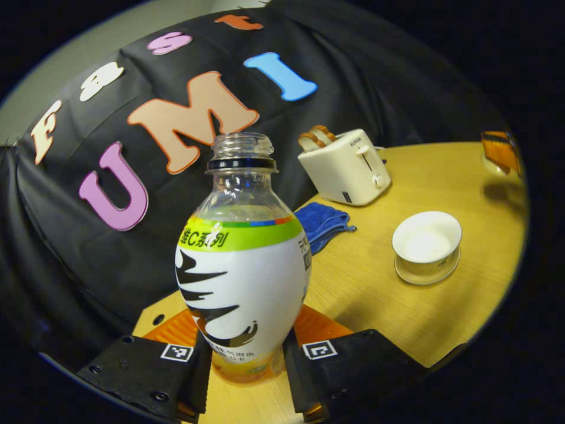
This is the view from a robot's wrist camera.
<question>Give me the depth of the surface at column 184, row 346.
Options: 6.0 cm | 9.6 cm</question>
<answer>6.0 cm</answer>
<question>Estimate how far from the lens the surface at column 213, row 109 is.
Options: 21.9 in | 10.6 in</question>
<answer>21.9 in</answer>
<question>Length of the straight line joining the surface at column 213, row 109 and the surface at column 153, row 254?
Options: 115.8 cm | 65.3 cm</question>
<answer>65.3 cm</answer>
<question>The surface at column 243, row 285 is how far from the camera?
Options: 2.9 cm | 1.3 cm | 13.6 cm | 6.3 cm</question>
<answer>6.3 cm</answer>
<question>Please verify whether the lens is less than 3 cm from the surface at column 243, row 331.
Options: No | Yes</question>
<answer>No</answer>
